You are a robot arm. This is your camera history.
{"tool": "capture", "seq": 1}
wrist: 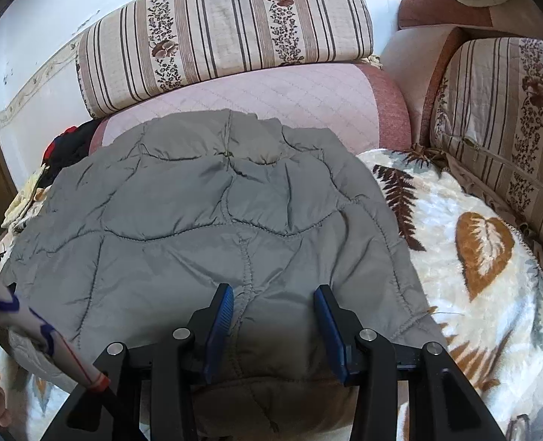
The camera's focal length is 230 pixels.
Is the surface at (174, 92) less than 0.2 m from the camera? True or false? False
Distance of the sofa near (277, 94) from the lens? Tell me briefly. Depth: 0.410 m.
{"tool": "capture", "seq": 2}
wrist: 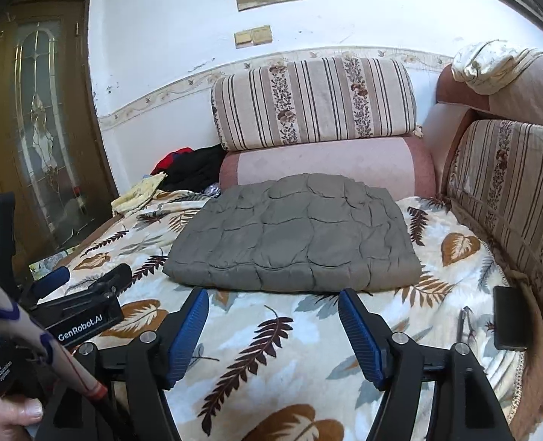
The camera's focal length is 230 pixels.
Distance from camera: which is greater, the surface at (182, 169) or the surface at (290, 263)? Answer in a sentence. The surface at (182, 169) lies farther out.
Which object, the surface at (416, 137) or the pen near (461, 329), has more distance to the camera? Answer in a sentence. The surface at (416, 137) sits farther back.
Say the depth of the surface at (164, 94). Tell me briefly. 1.012 m.
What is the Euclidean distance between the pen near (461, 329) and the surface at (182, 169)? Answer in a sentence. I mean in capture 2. I'd say 1.116 m.
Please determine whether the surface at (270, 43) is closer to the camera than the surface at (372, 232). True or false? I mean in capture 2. False
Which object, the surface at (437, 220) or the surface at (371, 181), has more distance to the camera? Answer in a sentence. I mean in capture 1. I think the surface at (437, 220).
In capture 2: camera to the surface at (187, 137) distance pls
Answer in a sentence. Its depth is about 1.102 m.
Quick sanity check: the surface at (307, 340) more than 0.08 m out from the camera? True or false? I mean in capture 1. True
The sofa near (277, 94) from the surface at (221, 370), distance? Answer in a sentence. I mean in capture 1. My estimate is 0.453 m.
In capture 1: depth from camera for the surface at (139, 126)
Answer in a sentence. The depth is 0.221 m.
